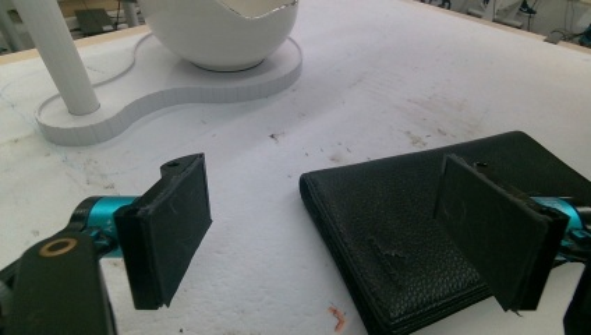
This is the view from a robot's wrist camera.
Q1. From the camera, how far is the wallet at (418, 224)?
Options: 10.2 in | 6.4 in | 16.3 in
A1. 6.4 in

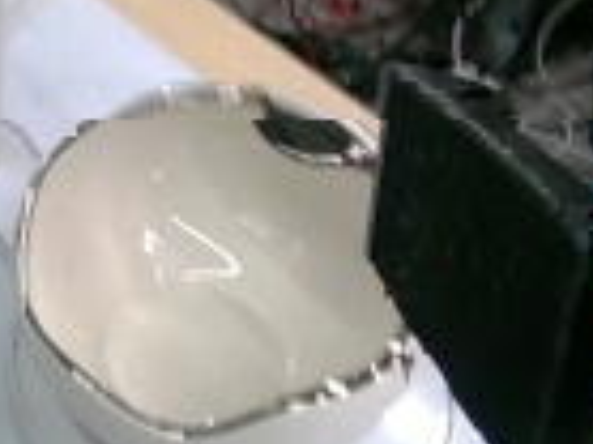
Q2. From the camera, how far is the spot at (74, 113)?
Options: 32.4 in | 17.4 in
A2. 17.4 in

